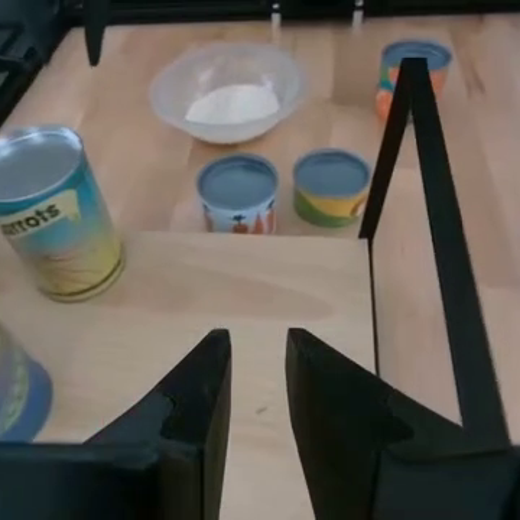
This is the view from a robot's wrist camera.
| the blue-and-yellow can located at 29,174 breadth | 5.9 centimetres |
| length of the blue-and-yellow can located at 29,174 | 11.6 centimetres |
